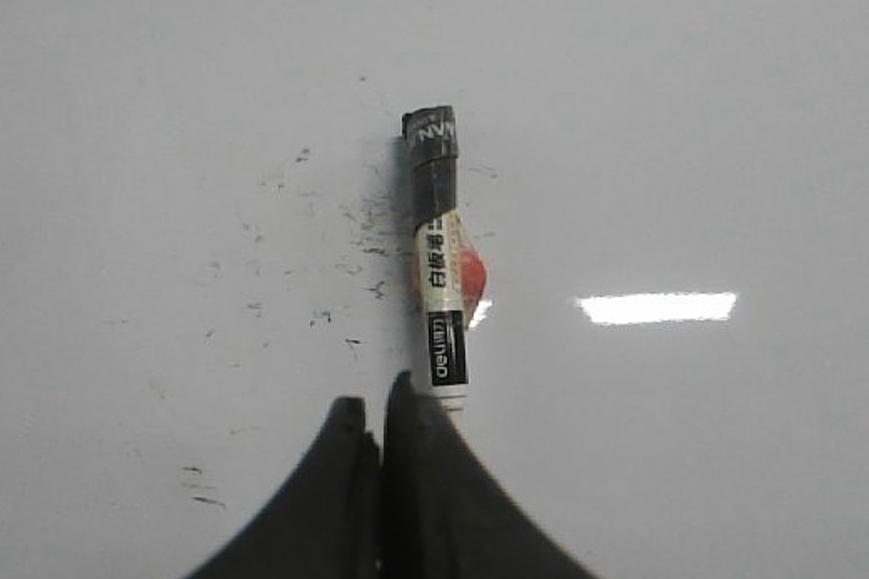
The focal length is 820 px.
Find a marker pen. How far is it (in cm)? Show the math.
Position in the image: (431, 125)
Endpoints: (427, 109), (455, 410)
Apparent span = √((455 - 427)² + (410 - 109)²) = 302 px
True span ≈ 11.5 cm
Distance from the camera = focal length · true span / apparent span = 820 · 11.5 / 302 = 31.2 cm
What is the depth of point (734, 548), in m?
0.320
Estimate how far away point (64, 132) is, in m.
0.344
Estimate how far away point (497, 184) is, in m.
0.339
